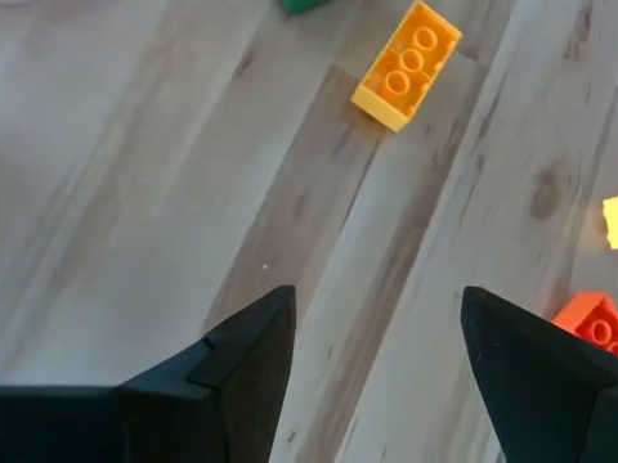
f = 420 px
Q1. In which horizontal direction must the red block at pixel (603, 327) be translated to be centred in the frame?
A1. Left

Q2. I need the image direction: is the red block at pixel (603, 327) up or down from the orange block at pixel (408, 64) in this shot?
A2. Down

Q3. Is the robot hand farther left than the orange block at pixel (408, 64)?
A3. Yes

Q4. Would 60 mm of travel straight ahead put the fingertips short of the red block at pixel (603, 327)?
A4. Yes

